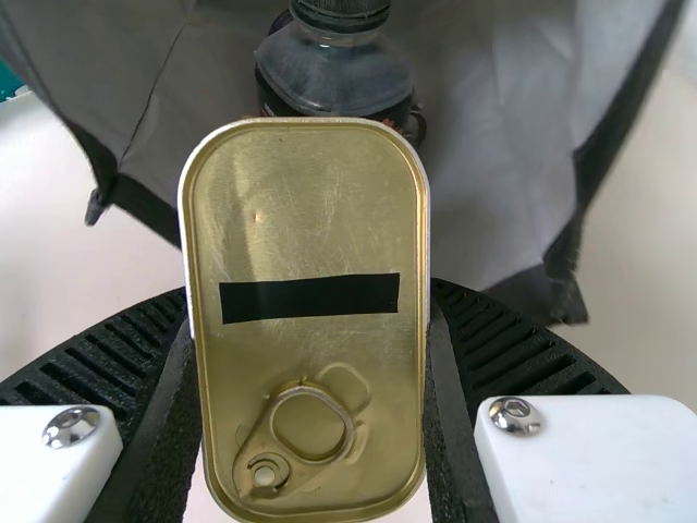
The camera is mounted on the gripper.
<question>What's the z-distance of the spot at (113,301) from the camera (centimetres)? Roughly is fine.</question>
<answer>30 cm</answer>
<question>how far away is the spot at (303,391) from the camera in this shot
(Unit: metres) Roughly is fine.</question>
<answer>0.10 m</answer>
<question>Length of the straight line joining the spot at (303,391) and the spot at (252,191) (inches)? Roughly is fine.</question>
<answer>2 in</answer>
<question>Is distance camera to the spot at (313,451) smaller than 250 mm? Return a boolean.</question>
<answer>true</answer>
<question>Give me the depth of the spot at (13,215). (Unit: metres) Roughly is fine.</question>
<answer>0.35 m</answer>
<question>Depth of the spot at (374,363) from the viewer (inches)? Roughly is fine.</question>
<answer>4 in</answer>
